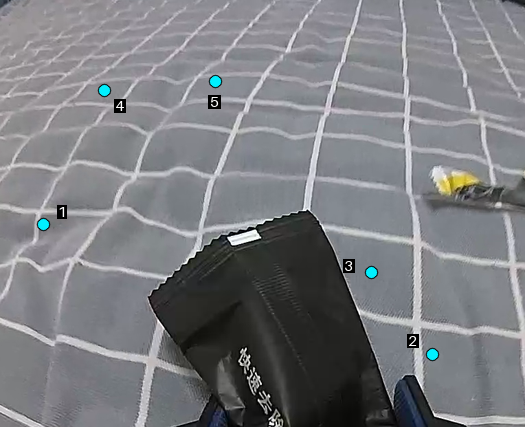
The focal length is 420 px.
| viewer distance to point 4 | 0.308 metres. |
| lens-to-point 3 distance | 0.166 metres. |
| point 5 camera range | 0.299 metres. |
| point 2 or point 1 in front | Point 2. |
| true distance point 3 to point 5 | 0.196 metres. |
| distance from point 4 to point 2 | 0.292 metres. |
